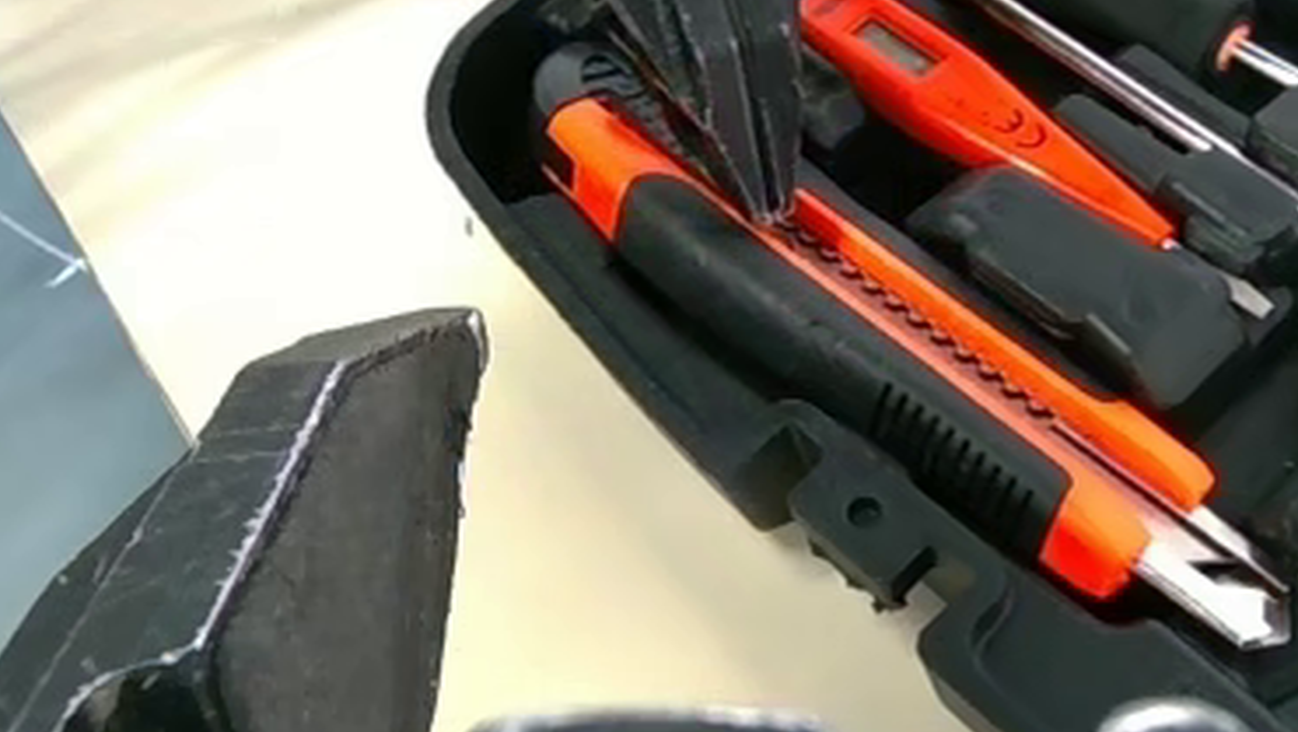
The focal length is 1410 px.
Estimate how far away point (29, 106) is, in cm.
29.4
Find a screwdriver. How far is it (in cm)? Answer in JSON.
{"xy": [1051, 464], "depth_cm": 19.5}
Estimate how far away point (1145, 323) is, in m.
0.209
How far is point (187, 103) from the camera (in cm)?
28.9
